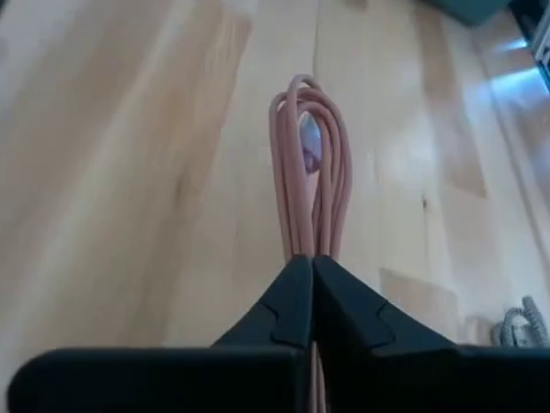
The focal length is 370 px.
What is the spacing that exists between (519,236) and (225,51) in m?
0.213

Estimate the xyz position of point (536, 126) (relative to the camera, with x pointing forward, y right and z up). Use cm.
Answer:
(33.0, 23.6, 7.2)

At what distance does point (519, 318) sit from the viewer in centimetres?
18.0

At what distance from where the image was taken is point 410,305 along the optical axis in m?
0.169

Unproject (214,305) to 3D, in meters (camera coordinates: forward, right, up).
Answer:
(0.133, -0.021, -0.035)

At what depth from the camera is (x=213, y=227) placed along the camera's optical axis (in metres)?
0.148

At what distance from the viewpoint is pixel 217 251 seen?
143 mm

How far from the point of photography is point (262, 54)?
0.218 meters

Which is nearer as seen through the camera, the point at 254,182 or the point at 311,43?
the point at 254,182

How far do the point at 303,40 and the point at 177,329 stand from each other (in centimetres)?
19.8

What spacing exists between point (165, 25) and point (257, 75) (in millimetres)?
54

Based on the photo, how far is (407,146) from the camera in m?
0.231

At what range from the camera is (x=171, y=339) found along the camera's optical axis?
0.121 meters

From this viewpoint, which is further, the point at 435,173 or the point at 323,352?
the point at 435,173

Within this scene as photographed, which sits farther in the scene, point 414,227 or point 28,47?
point 414,227

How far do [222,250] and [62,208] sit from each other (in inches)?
2.29

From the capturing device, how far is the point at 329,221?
120 mm

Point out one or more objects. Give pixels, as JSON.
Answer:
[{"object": "pink coiled cable", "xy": [304, 161]}]
